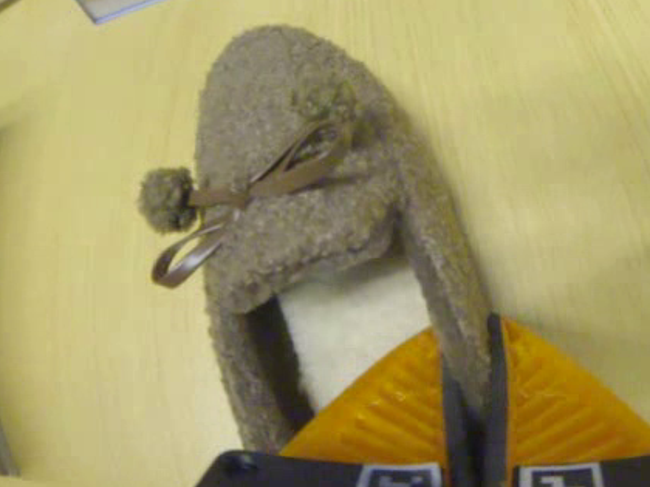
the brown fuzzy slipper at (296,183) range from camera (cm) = 15
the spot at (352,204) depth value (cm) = 15
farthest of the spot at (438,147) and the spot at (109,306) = spot at (109,306)
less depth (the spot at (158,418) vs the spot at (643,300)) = spot at (643,300)
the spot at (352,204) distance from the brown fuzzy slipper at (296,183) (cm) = 2
